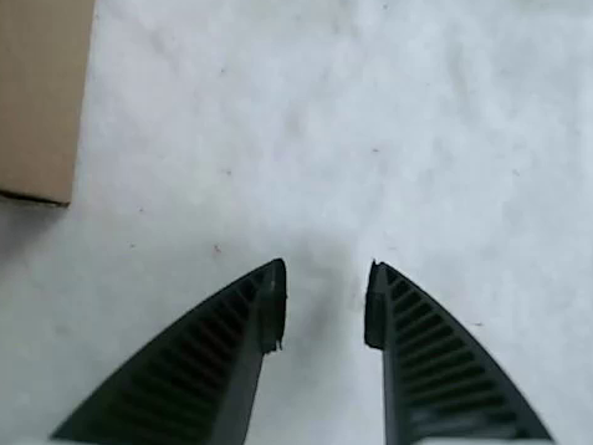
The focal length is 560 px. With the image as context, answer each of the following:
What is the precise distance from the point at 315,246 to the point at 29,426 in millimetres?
101

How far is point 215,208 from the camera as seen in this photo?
18.1 cm

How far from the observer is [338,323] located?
18.1 centimetres

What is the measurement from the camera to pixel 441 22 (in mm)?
193

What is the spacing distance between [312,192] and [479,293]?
0.07m

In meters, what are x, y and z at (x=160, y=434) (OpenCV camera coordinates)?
(-0.020, 0.031, 0.083)

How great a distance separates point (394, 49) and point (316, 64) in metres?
0.03

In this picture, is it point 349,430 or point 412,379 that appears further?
point 349,430

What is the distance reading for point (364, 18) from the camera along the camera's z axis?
0.19m

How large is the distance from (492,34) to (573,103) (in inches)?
1.46

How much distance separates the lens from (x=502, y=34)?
0.636 feet

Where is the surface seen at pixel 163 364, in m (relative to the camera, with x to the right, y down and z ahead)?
(-0.023, 0.024, 0.097)

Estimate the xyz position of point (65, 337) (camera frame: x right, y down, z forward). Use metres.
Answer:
(-0.070, 0.035, 0.174)

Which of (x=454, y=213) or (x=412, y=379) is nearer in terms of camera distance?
(x=412, y=379)

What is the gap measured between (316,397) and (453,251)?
66mm

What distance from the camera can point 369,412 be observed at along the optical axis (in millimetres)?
179

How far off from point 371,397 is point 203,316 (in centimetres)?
8.8

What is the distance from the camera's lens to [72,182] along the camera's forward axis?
0.564 ft

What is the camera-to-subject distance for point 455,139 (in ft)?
0.62

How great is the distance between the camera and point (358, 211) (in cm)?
18.3
